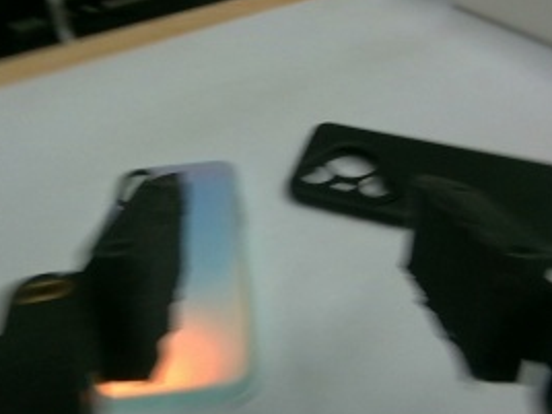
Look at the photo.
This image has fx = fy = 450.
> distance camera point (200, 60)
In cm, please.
39.6 cm
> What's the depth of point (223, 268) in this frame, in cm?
23.4 cm
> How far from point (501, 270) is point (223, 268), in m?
0.175 m
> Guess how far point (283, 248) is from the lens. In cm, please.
24.4 cm
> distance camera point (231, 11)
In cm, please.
51.7 cm
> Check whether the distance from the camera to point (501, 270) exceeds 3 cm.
yep
